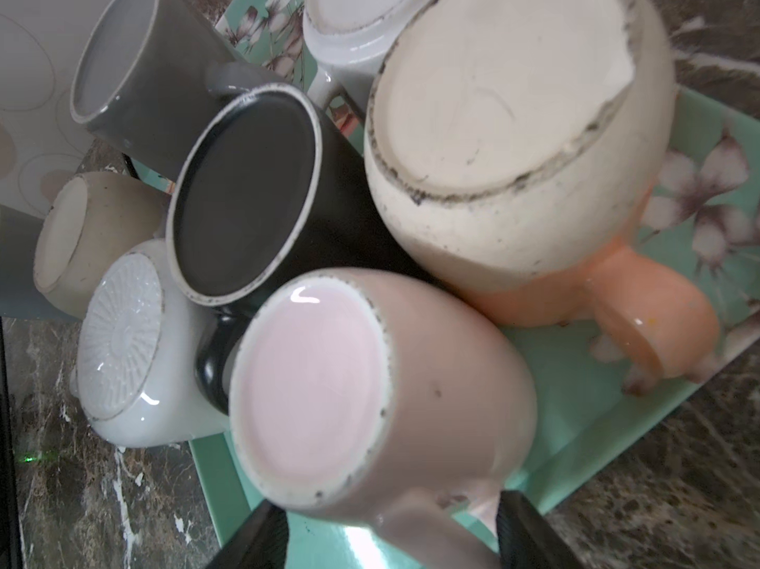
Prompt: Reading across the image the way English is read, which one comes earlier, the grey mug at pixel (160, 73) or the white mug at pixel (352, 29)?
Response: the grey mug

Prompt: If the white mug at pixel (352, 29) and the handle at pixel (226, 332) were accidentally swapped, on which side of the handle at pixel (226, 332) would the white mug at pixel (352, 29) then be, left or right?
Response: left

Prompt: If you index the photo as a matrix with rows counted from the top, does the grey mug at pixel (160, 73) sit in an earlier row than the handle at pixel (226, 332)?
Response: yes

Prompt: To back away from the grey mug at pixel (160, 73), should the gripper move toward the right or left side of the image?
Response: right

